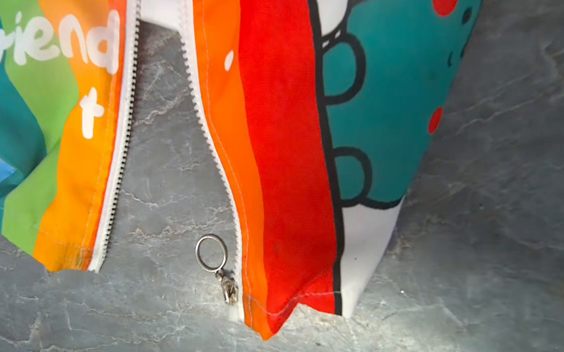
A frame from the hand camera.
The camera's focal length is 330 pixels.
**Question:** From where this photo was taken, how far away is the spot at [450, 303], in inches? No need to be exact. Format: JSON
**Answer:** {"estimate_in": 6}

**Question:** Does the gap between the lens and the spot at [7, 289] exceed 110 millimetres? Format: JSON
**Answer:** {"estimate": true}

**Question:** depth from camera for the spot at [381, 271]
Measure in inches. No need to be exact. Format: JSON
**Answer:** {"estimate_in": 7}

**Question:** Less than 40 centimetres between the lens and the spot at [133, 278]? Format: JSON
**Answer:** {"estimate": true}

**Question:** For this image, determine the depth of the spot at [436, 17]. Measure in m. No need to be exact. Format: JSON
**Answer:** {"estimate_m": 0.12}

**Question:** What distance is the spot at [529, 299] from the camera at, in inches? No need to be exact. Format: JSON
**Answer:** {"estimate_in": 6}

